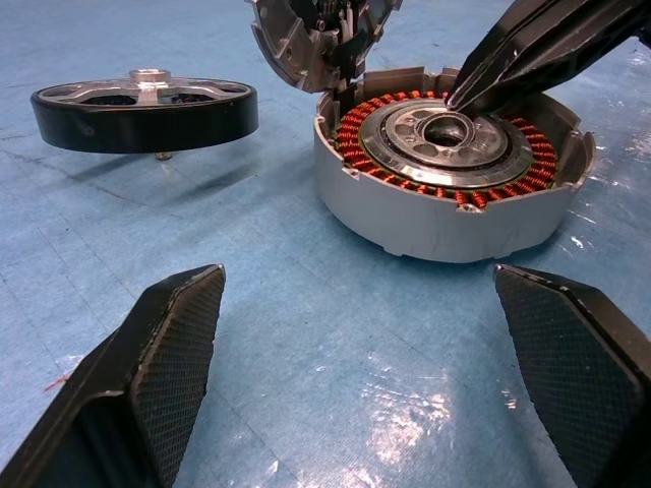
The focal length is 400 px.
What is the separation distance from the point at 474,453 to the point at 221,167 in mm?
135

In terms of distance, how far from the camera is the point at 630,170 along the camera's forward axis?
0.576 feet

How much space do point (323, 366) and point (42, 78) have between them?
23.5cm

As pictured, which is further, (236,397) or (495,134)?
(495,134)

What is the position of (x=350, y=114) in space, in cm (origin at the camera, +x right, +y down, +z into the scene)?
(0.9, -5.1, 15.2)

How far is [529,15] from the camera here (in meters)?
0.123

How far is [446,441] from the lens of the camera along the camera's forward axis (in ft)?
0.300

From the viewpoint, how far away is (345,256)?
0.132m

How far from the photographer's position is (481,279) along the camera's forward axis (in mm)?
127

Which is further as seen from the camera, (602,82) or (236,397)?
(602,82)

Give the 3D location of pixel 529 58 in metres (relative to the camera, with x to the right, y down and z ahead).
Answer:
(0.064, -0.060, 0.125)

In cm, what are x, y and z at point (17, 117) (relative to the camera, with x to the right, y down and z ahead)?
(-15.0, -6.3, 18.9)

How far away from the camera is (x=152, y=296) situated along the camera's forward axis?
0.251ft

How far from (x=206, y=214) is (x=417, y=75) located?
0.336ft

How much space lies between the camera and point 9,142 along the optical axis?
17.3 centimetres

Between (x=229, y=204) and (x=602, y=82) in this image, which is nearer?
(x=229, y=204)

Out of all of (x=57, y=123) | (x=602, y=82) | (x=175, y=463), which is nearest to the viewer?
(x=175, y=463)

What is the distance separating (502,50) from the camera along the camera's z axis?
0.424 ft

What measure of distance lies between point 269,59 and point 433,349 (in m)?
0.106

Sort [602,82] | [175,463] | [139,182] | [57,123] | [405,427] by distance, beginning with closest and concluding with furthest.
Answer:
1. [175,463]
2. [405,427]
3. [57,123]
4. [139,182]
5. [602,82]

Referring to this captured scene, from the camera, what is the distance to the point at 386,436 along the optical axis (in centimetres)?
9.2

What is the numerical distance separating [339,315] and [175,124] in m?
0.080

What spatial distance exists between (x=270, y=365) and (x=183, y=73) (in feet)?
0.653
